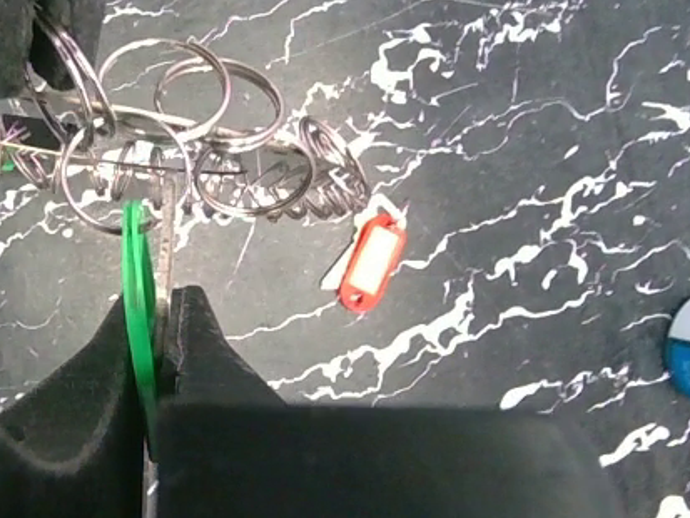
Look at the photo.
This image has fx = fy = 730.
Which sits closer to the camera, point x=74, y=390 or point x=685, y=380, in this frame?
point x=74, y=390
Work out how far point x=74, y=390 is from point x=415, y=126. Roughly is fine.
302 millimetres
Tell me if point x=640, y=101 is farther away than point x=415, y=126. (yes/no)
yes
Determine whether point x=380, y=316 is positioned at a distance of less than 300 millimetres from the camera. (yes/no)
no
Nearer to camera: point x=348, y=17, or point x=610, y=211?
point x=348, y=17
